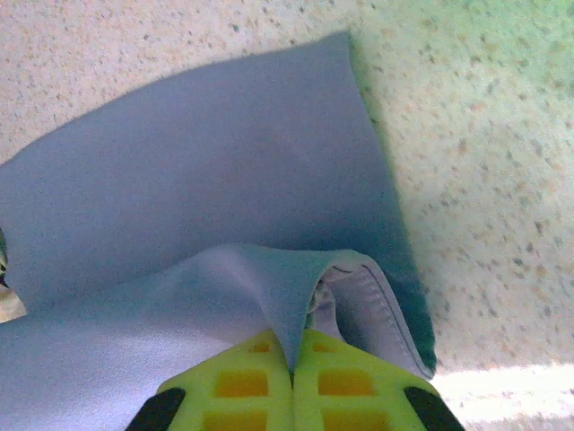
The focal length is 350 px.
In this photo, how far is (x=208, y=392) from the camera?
0.06m

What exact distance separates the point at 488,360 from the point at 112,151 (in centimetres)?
26.3

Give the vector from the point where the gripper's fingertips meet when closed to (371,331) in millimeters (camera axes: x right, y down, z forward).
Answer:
(35, 14, 60)

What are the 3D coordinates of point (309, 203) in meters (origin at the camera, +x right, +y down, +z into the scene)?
(0.011, -0.008, 0.181)

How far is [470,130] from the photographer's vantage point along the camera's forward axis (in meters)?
0.14

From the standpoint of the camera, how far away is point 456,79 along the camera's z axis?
141 millimetres

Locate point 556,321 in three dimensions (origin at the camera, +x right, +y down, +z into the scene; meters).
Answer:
(0.106, 0.040, 0.137)

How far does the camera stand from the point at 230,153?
0.660 feet

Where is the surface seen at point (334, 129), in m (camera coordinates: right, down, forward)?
(0.022, -0.043, 0.169)

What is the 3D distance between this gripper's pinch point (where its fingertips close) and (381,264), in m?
0.09

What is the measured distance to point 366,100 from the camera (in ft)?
0.52

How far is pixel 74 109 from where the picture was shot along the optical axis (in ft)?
0.88

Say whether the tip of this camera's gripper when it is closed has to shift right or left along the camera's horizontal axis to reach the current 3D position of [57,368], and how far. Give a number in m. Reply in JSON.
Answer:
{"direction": "left", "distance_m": 0.126}

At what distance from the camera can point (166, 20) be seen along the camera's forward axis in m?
0.21

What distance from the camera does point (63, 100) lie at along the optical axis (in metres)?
0.27

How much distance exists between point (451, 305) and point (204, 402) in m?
0.13

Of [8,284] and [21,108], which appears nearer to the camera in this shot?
[21,108]

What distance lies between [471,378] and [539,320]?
40 millimetres

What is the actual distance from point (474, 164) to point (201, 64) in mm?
155

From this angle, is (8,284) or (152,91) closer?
(152,91)

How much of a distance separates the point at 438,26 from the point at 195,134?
0.455 feet

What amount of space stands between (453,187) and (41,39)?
32.1 cm

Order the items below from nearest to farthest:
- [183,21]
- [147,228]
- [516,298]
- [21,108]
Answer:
[516,298] < [183,21] < [147,228] < [21,108]

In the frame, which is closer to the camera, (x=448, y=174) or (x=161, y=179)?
(x=448, y=174)

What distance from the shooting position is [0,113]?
0.33m

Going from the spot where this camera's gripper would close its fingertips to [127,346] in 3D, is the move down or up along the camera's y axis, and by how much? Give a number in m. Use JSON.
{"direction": "down", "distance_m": 0.027}

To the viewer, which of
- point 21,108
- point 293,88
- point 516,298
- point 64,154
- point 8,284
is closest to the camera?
point 516,298
